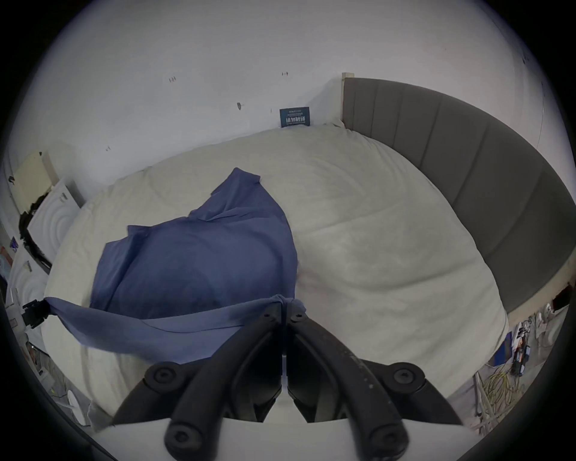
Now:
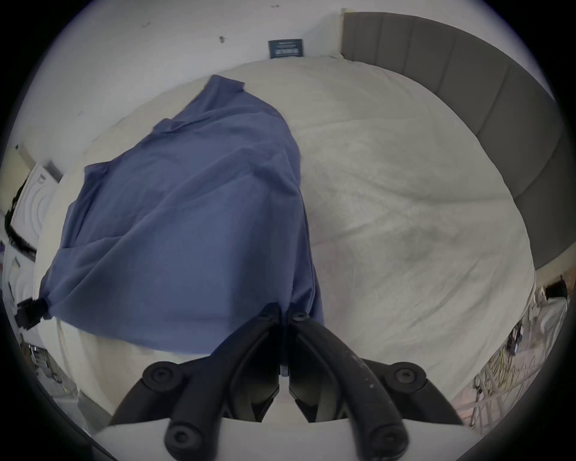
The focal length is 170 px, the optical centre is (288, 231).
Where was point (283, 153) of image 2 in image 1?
[287, 261]
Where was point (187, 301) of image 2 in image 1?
hidden
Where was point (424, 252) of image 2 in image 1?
[373, 324]
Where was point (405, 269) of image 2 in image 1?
[357, 335]
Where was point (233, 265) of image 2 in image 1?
hidden
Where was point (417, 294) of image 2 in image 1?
[365, 349]
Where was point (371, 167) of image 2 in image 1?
[344, 266]
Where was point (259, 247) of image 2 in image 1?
hidden
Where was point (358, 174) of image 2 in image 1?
[334, 273]
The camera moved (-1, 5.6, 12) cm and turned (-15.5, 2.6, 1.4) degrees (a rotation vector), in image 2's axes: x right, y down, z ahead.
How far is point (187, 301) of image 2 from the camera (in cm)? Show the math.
Same point in image 1: hidden, so can't triangulate
Depth by eye ≈ 12.9 cm
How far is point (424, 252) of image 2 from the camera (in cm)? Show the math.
Same point in image 1: (373, 324)
Lens distortion: too large to triangulate
Depth by eye ≈ 13.3 cm
